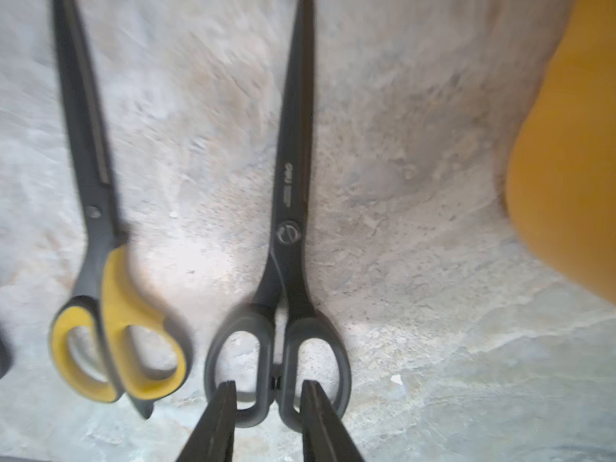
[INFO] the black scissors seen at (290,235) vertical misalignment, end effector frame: Up: 4 centimeters.
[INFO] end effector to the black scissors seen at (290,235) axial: 3 centimeters.
